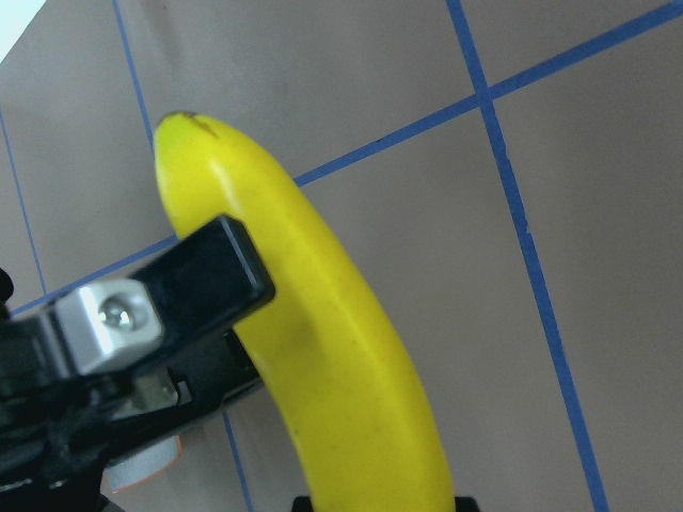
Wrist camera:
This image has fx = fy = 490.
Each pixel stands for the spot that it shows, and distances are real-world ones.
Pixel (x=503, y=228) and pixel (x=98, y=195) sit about 57.4 centimetres from each other.
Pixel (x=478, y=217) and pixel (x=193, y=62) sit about 36.4 centimetres from each other.
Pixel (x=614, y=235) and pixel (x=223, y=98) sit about 39.5 centimetres from each other.
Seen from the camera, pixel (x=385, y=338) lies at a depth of 11.9 centimetres.
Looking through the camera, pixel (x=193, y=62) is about 54.3 centimetres away.
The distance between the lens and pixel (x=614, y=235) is 32.5 centimetres.
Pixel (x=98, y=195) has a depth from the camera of 69.8 centimetres.
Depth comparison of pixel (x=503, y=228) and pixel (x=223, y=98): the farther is pixel (x=223, y=98).
